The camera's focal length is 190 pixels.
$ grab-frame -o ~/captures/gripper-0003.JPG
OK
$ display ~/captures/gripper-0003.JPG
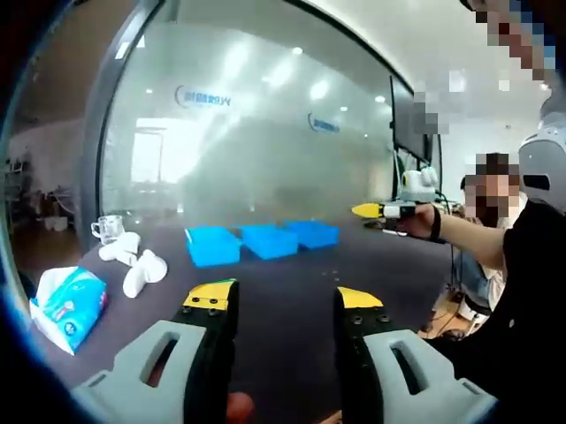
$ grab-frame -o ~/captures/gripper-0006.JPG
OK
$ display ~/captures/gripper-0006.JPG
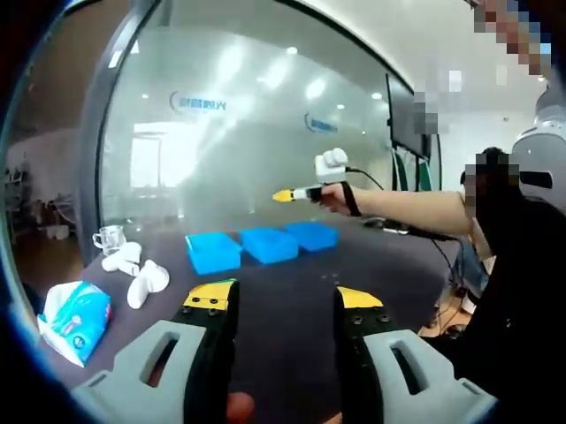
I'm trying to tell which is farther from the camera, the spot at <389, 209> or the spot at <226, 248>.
The spot at <226, 248>
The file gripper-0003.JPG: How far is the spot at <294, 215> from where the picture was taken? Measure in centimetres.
About 89.9 centimetres
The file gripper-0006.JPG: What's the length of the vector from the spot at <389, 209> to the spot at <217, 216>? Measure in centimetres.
About 61.1 centimetres
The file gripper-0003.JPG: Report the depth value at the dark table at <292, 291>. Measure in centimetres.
About 33.8 centimetres
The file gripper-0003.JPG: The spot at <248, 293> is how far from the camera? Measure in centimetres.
About 32.0 centimetres
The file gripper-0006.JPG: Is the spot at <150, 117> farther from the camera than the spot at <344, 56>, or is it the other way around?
The spot at <344, 56>
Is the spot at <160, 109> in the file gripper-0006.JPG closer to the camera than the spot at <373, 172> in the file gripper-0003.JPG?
Yes
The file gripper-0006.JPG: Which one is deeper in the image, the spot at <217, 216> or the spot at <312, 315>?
The spot at <217, 216>
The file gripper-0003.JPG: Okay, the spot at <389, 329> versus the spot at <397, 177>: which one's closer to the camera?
The spot at <389, 329>
